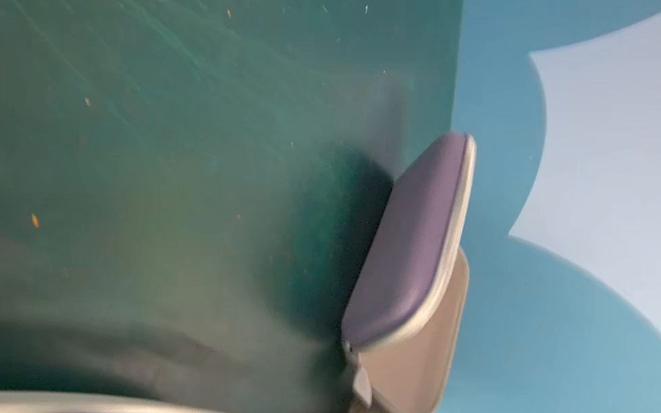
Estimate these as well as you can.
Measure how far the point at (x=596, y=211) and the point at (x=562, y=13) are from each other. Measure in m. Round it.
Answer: 0.23 meters
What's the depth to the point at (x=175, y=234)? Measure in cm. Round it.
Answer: 14 centimeters
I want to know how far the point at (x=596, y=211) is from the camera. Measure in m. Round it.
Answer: 0.65 meters
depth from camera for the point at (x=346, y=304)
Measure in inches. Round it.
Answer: 13 inches
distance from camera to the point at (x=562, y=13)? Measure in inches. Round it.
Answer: 25 inches
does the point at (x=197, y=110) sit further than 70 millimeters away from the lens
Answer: Yep
